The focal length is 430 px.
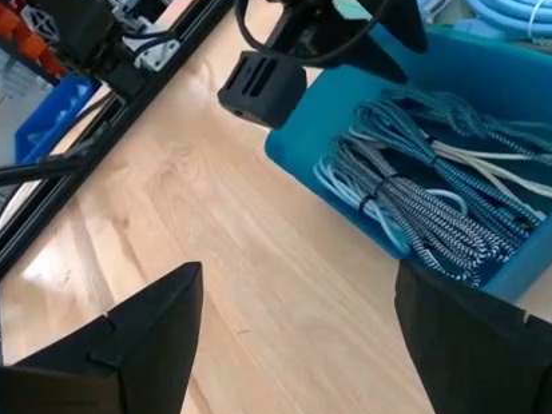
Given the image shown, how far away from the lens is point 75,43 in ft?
1.623

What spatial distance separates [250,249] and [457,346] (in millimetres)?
299

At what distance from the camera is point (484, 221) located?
0.258 metres

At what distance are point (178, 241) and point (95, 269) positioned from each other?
0.132 meters

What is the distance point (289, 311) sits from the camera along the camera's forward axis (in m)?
0.325

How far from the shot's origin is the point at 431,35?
28.2cm

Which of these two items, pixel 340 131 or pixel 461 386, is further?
pixel 340 131

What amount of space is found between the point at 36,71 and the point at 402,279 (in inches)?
108.52

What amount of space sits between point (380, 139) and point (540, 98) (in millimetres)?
105

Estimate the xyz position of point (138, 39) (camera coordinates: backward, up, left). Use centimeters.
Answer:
(-59.2, 23.3, 19.2)

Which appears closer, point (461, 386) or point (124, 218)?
point (461, 386)

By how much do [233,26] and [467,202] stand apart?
1.378ft

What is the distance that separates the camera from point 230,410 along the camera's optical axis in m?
0.314

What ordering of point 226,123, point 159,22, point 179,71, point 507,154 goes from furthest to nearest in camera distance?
point 159,22 > point 179,71 > point 226,123 > point 507,154

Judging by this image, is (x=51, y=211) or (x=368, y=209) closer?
(x=368, y=209)

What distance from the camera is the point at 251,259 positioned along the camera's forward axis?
14.47 inches

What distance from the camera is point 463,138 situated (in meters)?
0.306

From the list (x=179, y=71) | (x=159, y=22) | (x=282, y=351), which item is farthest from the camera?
(x=159, y=22)

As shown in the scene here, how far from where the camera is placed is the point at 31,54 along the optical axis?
7.528 feet

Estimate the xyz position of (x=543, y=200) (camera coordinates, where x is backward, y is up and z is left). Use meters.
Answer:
(-0.257, 0.004, -0.154)

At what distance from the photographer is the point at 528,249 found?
0.200 m

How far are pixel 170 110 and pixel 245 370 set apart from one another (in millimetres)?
365

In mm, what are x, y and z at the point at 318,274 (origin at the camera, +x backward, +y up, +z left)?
(-325, -50, -31)
